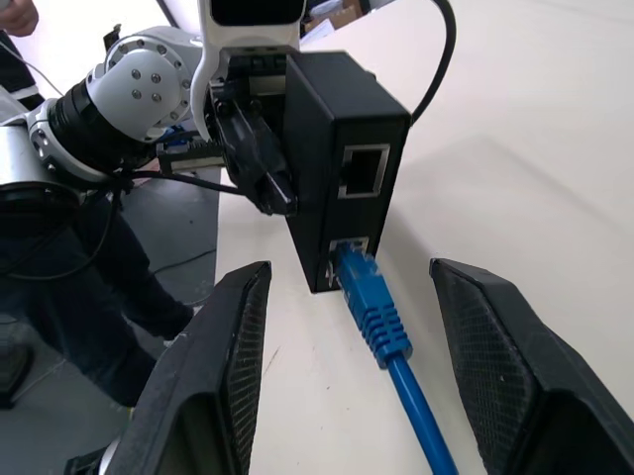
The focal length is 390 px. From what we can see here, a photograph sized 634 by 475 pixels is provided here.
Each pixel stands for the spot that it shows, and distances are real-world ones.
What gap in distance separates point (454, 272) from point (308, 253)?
2.06 inches

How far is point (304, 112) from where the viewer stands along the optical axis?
0.115 metres

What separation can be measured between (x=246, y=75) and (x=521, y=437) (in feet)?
0.511

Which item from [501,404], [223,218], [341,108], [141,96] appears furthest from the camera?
[223,218]

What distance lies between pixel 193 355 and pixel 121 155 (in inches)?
9.25

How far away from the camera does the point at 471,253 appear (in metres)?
0.226

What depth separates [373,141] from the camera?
102mm

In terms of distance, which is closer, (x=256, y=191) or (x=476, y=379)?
(x=476, y=379)

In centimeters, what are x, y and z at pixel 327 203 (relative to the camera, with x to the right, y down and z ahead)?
(0.5, -0.9, 11.1)

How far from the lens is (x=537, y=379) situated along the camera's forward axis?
2.30 inches

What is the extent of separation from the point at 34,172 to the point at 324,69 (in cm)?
22.7

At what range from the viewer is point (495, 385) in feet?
0.225

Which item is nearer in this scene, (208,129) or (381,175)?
(381,175)

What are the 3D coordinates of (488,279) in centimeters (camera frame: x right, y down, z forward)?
(3.6, 0.9, 8.0)

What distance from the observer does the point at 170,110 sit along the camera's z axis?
234 millimetres

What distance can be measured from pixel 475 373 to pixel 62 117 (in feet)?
0.885

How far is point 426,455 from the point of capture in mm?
75

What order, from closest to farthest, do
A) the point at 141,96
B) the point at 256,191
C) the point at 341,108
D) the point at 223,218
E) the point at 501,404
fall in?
the point at 501,404
the point at 341,108
the point at 256,191
the point at 141,96
the point at 223,218

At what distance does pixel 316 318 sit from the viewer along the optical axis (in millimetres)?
232

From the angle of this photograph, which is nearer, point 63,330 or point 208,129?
point 208,129

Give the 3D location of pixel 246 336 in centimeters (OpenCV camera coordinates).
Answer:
(-1.2, 1.8, 7.1)

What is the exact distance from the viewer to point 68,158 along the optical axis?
251 millimetres
